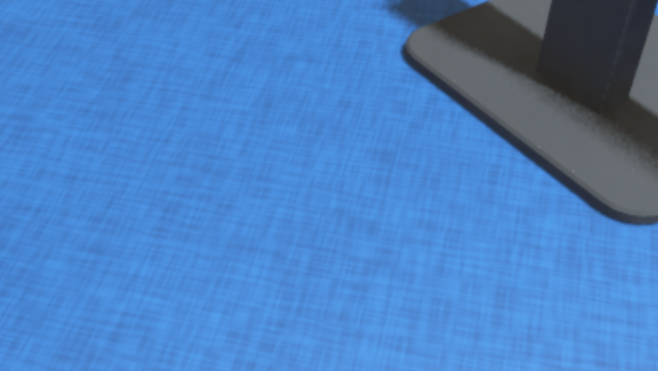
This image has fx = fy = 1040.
Relative to the camera, the spot at pixel (354, 285) sits at a depth of 22.4 inches.
Weighing the spot at pixel (119, 336) against the spot at pixel (383, 74) for camera distance, the nearer is the spot at pixel (119, 336).
The Euclidean distance from the spot at pixel (354, 285) to the spot at pixel (526, 101) measures 7.4 inches.
